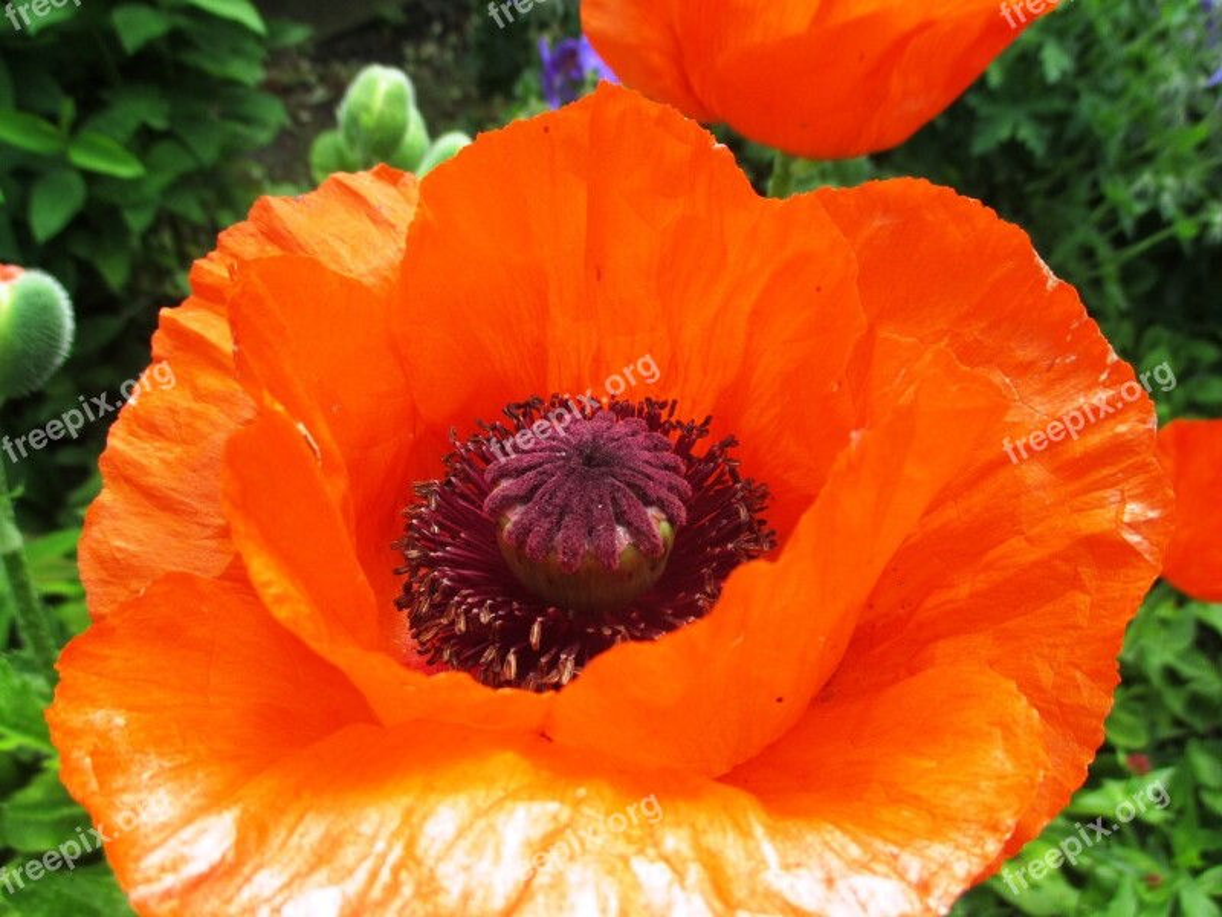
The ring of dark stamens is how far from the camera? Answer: 253 mm
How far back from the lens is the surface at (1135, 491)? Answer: 234 mm
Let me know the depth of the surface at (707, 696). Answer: 204 mm
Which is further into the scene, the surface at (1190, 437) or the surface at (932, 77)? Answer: the surface at (1190, 437)
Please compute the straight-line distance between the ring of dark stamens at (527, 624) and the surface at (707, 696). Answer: 54 mm
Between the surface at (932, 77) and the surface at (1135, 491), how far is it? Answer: 66 mm
